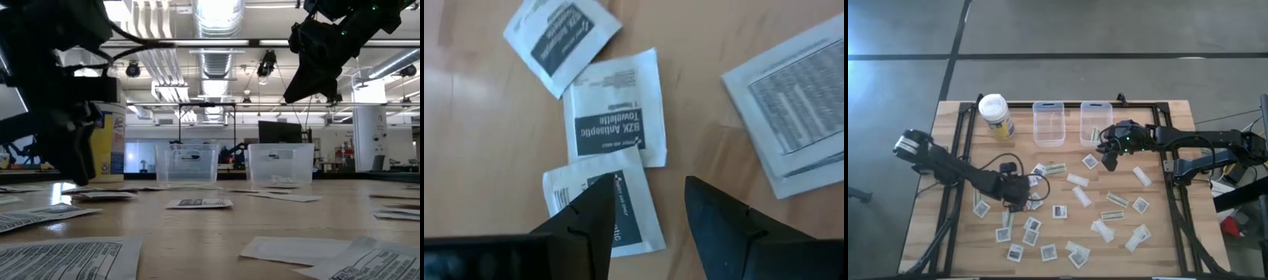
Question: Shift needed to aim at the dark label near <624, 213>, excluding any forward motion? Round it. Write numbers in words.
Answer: Left one centimetre; down two centimetres

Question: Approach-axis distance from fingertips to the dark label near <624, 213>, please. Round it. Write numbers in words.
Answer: One centimetre

